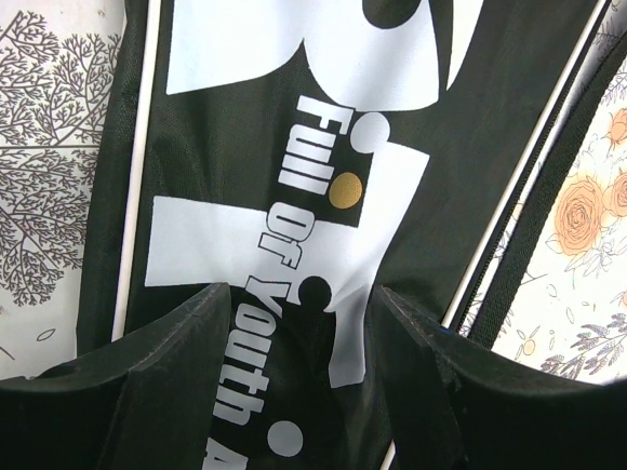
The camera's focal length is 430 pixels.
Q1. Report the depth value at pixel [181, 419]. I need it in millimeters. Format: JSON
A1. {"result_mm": 96}

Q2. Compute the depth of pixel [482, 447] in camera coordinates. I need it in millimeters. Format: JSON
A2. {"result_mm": 62}

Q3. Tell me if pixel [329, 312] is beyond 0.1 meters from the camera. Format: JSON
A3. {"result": true}

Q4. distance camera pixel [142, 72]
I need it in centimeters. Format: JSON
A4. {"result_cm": 12.7}

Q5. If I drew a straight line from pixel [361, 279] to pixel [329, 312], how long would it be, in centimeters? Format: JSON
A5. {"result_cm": 1.7}

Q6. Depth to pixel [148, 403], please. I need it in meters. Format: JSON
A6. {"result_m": 0.075}

